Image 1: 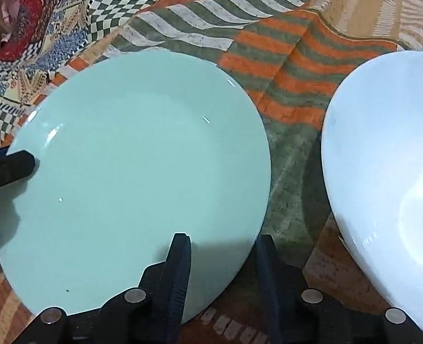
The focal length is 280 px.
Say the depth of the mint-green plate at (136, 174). The mint-green plate at (136, 174) sits about 155 millimeters away.
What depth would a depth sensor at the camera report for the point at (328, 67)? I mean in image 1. Maybe 165 millimeters.
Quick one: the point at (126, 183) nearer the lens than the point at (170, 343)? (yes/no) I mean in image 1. no
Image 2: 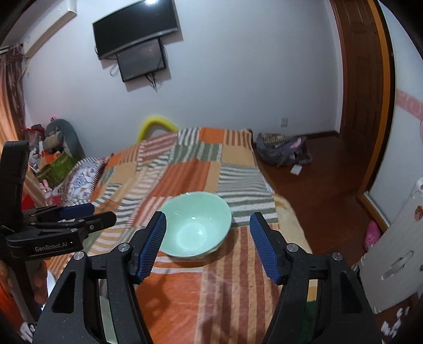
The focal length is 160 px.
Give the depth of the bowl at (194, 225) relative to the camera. Estimated at 317 millimeters.
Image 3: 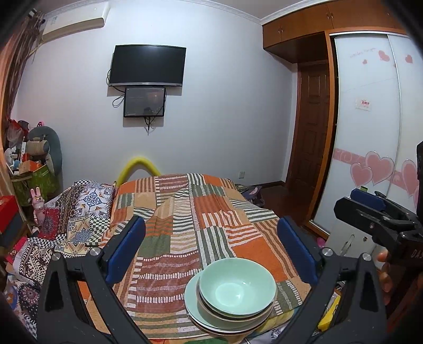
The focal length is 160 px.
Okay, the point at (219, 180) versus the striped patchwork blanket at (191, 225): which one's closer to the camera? Pretty sure it's the striped patchwork blanket at (191, 225).
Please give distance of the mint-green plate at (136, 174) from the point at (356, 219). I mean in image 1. Straight line: 116 millimeters.
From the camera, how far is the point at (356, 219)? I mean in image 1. Looks like 87 millimeters.
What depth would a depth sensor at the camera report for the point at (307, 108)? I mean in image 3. 1874 millimeters from the camera.
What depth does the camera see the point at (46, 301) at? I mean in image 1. It's roughly 122 millimeters from the lens.
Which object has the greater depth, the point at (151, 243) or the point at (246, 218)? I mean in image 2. The point at (246, 218), I'd say.
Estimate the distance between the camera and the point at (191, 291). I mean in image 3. Approximately 275 millimeters.
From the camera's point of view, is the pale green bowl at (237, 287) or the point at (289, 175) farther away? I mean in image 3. It's the point at (289, 175).
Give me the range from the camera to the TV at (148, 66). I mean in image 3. The TV at (148, 66) sits about 1192 millimeters away.
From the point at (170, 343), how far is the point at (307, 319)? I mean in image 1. ~39 millimeters
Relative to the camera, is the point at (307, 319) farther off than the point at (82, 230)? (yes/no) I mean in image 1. no
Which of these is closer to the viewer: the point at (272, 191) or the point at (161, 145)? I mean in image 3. the point at (161, 145)
